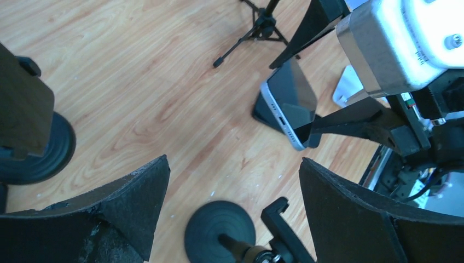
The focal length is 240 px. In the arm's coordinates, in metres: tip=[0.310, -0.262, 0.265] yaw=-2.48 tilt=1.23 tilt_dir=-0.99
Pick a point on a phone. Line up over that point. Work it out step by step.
Phone: pixel (287, 92)
Where the gripper would land: (196, 193)
Offset right in the image ≈ 0.060 m
Offset up in the image ≈ 0.077 m
Image right, in the arm's axes = (cos(yaw), sin(yaw)) = (cos(-2.48), sin(-2.48)) = (-0.789, -0.614)
Image up, in the arm's axes = (-sin(yaw), cos(yaw)) = (0.614, -0.789)
Move = offset right · image right + offset up · image up = 0.060 · (-0.789, -0.614) + 0.077 · (0.614, -0.789) = (0.000, -0.098) m
Goal = tip + move = (0.310, -0.262) + (0.000, -0.098) = (0.310, -0.360) m
Length of the move = √(0.000² + (-0.098)²) = 0.098 m
Lined up before moving (within 0.02 m)? 0.098 ≥ 0.02, so no
